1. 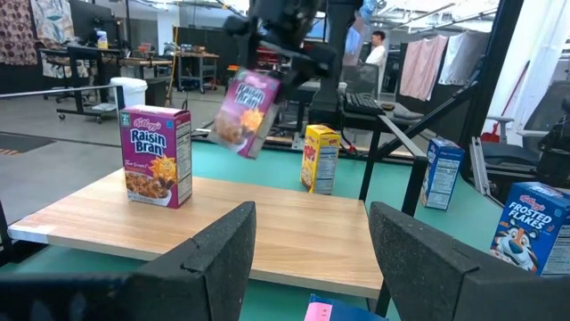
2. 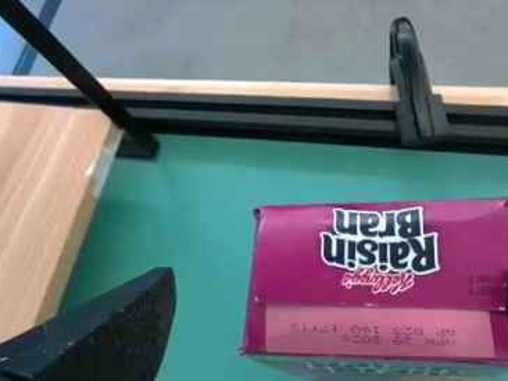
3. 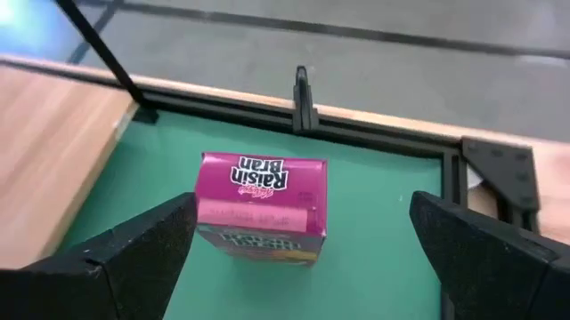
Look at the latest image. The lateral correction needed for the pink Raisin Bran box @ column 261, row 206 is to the left.
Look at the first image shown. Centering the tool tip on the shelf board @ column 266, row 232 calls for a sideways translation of 4 centimetres to the left.
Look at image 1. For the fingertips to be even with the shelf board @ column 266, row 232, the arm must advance 19 centimetres.
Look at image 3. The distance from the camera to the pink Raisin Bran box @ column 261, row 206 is 14 centimetres.
